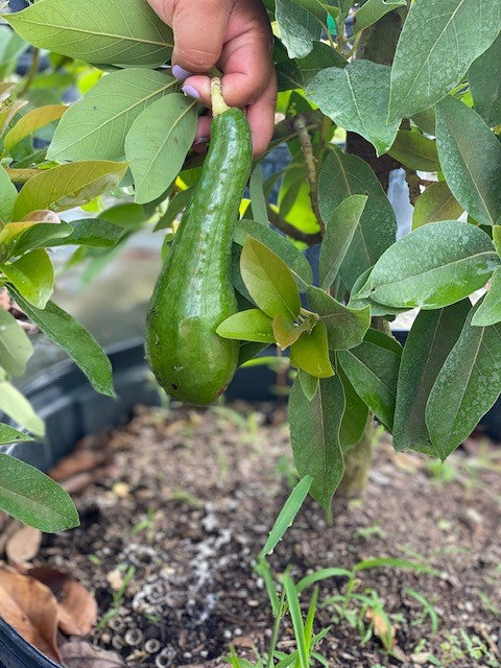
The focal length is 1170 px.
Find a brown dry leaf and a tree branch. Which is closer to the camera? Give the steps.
Brown dry leaf: pixel (69, 601), depth ≈ 142.6 cm
Tree branch: pixel (309, 167), depth ≈ 120.7 cm
Depths: 120.7 < 142.6
Closer to the camera: tree branch
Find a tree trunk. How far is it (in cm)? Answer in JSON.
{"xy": [380, 166], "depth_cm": 127.9}
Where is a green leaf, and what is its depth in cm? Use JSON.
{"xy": [423, 373], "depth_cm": 112.7}
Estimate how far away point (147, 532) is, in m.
1.629
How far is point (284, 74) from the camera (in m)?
1.172
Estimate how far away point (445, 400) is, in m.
1.094
